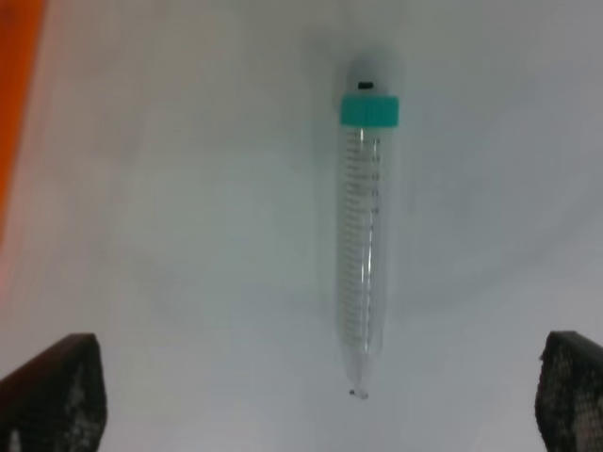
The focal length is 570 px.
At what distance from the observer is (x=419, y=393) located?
0.806ft

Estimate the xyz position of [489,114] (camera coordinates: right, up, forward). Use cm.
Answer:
(7.2, 4.3, 22.3)

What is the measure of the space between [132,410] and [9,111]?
0.431 feet

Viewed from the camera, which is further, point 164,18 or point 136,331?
point 136,331

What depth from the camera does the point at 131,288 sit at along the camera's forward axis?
23.9 cm

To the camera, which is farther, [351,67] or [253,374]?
[253,374]

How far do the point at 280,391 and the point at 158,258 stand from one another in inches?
3.02

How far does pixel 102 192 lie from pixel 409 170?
123 mm

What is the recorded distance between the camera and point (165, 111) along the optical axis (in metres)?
0.23

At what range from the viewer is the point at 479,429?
0.815ft

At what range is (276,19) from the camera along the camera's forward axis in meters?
0.22

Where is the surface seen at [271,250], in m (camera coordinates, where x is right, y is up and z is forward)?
(-0.013, -0.009, 0.235)

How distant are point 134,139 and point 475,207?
138 millimetres

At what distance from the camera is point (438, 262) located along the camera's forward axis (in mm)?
234

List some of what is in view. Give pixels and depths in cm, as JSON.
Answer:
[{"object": "rack", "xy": [14, 94], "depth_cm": 21.3}, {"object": "test tube", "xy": [363, 255], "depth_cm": 23.4}]

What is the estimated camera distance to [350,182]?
22.9cm

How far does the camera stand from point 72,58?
8.74 inches
